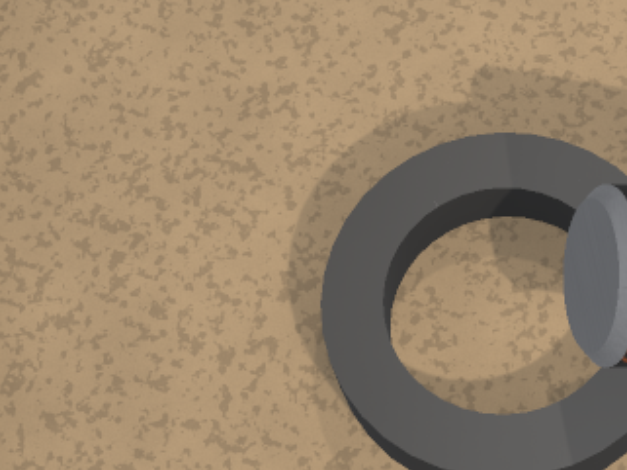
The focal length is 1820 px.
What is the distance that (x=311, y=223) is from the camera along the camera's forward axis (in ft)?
2.019

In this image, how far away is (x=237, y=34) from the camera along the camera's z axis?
25.49 inches

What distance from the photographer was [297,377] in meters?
0.595

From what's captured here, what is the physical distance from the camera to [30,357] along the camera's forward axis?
611 millimetres

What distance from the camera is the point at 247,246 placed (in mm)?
615

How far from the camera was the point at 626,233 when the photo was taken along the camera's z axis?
502 millimetres

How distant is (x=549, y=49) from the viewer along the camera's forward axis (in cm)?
62.8
